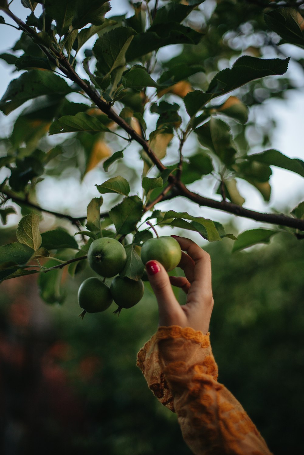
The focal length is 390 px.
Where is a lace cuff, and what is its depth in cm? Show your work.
Position in the image: (171, 362)
Edges: (147, 382), (209, 334)
Span in the image = √((209 - 147)² + (382 - 334)²) = 78 px
Physical span ≈ 9.3 cm
Depth = focal length × physical span / span in the image = 390 × 9.3 / 78 = 46.5 cm
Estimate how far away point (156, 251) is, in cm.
47.0
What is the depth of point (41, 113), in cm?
63.4
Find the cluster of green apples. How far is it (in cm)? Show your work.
Position in the image: (113, 265)
Edges: (78, 299), (174, 239)
Span in the image = √((174 - 78)² + (299 - 239)²) = 113 px
Physical span ≈ 14.2 cm
Depth = focal length × physical span / span in the image = 390 × 14.2 / 113 = 49.0 cm
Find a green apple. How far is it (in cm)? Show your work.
Position in the image: (162, 251)
Edges: (142, 248), (181, 255)
Span in the image = √((181 - 142)² + (255 - 248)²) = 40 px
Physical span ≈ 4.8 cm
Depth = focal length × physical span / span in the image = 390 × 4.8 / 40 = 46.8 cm
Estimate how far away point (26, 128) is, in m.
0.698
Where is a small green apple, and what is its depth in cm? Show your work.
Position in the image: (94, 295)
Edges: (93, 276), (95, 312)
Span in the image = √((95 - 93)² + (312 - 276)²) = 36 px
Physical span ≈ 4.6 cm
Depth = focal length × physical span / span in the image = 390 × 4.6 / 36 = 49.8 cm
